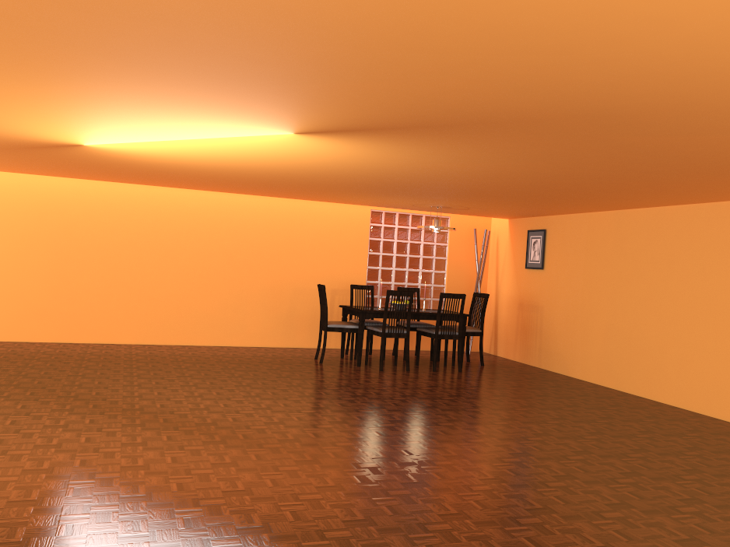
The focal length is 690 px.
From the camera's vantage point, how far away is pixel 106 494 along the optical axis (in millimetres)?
2892

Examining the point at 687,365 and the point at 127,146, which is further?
the point at 687,365

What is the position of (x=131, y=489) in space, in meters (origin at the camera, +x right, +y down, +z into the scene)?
(-1.00, 0.93, 2.98)

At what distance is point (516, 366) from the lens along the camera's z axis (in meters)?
7.79

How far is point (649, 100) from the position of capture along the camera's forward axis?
2603 millimetres

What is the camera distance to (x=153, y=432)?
12.9 feet

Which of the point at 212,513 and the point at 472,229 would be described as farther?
the point at 472,229

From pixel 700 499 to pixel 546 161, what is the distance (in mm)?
1999

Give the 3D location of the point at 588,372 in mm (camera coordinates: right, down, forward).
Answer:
(2252, 995, 6943)

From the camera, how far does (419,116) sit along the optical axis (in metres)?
3.12

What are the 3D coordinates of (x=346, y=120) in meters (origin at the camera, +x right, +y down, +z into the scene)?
(-0.09, -0.73, 3.32)

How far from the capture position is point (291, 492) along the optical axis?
121 inches

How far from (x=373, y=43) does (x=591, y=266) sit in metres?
5.40

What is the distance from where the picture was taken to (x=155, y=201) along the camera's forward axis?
300 inches

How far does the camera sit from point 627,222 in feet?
21.4

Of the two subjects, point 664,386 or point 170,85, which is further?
point 664,386

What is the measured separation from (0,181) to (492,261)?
5740 millimetres

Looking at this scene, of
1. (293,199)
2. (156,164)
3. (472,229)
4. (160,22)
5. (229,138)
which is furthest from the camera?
(472,229)

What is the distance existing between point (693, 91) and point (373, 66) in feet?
3.72

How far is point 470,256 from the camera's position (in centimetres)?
889

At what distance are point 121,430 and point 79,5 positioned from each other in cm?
262

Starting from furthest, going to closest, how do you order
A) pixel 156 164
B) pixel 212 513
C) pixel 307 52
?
pixel 156 164 → pixel 212 513 → pixel 307 52

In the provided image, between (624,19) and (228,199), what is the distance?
647cm
